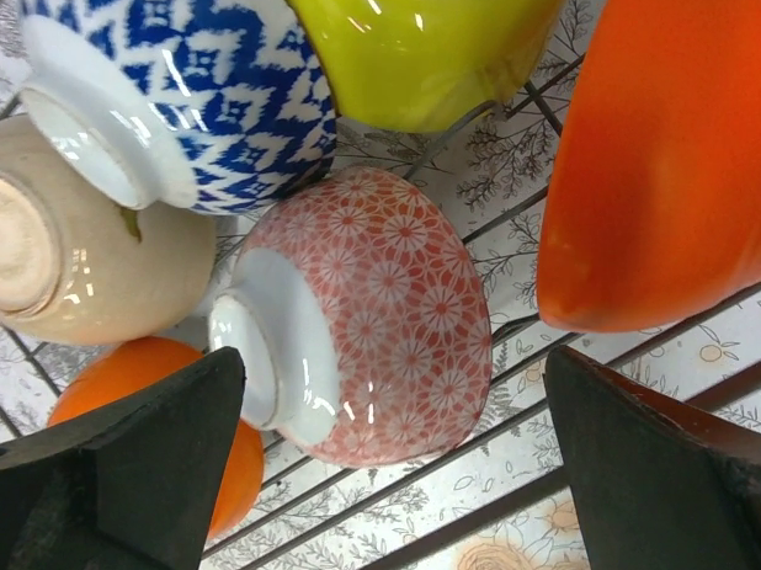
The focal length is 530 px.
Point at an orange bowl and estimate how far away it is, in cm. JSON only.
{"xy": [716, 133], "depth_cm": 10.4}
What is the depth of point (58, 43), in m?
0.145
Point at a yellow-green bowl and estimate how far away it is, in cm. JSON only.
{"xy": [425, 52], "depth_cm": 14.9}
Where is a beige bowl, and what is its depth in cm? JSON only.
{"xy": [85, 271], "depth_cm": 20.9}
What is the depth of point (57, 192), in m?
0.199
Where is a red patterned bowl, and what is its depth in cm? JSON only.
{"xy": [350, 312], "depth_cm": 15.5}
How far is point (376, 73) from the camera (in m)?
0.155
